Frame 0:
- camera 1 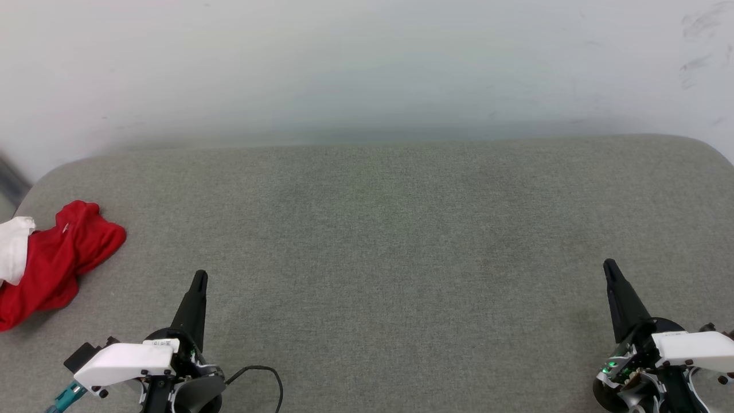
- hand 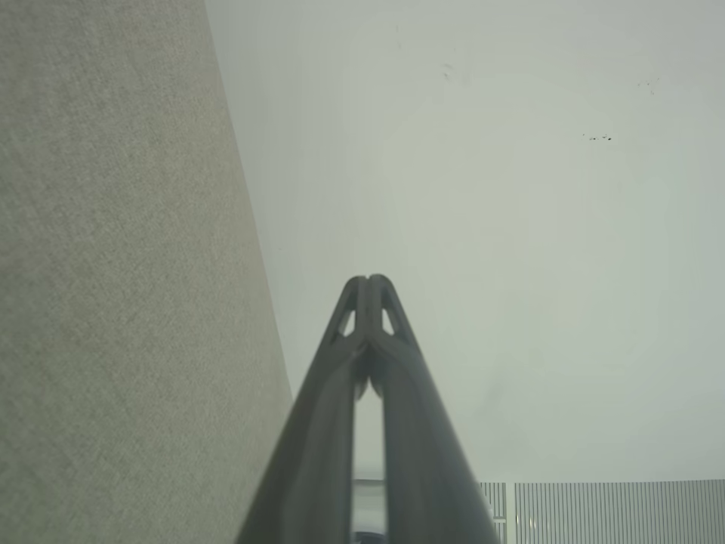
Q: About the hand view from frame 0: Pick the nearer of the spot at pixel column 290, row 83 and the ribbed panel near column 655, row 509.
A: spot at pixel column 290, row 83
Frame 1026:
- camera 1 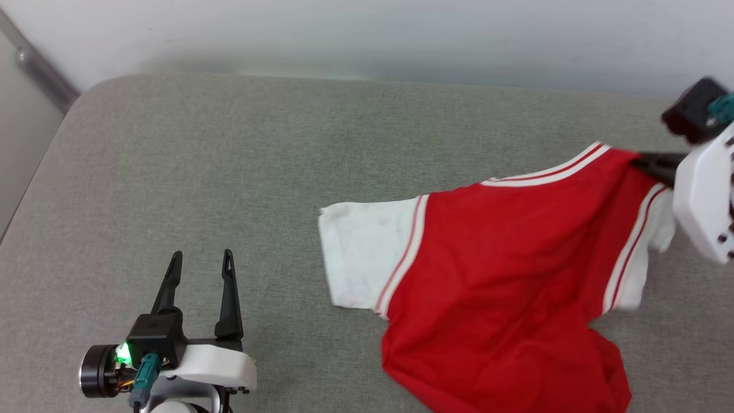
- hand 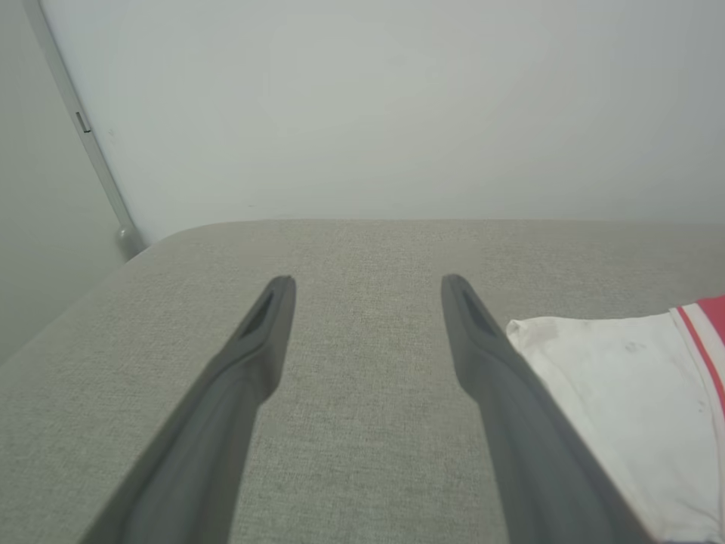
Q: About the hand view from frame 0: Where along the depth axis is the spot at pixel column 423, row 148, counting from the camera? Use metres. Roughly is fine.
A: 0.59
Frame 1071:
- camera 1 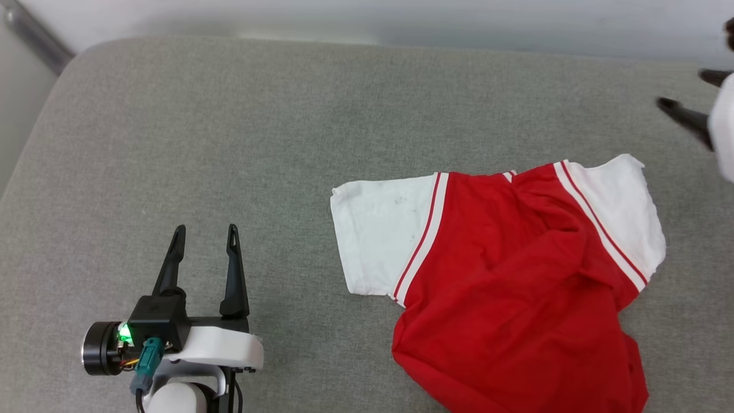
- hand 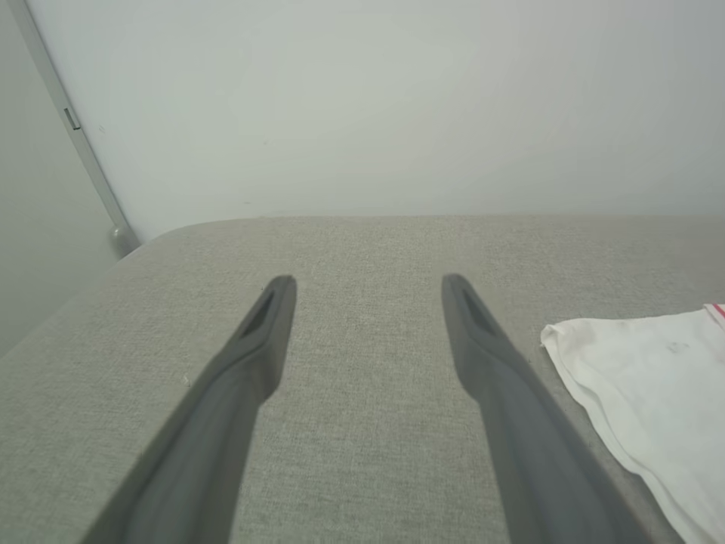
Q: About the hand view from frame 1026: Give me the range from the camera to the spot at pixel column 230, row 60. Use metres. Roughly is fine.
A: 0.57
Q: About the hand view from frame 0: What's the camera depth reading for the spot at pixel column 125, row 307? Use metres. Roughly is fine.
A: 0.20
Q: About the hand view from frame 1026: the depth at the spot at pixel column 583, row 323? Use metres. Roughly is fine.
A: 0.26
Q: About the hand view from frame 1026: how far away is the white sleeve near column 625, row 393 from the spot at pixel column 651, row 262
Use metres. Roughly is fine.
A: 0.17
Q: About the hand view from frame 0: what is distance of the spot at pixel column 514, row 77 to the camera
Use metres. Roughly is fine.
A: 0.51
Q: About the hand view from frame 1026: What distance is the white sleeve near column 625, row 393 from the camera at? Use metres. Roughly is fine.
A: 0.21
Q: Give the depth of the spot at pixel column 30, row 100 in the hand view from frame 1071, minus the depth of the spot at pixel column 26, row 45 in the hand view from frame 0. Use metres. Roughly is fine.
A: 0.44
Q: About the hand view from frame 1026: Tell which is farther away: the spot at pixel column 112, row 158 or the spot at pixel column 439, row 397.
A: spot at pixel column 112, row 158
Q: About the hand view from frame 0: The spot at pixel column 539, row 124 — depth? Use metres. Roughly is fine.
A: 0.55
